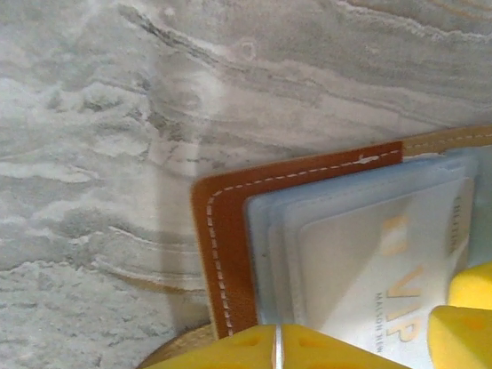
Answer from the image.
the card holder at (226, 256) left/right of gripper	Left
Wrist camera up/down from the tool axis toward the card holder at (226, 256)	Up
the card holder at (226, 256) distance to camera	0.084 m
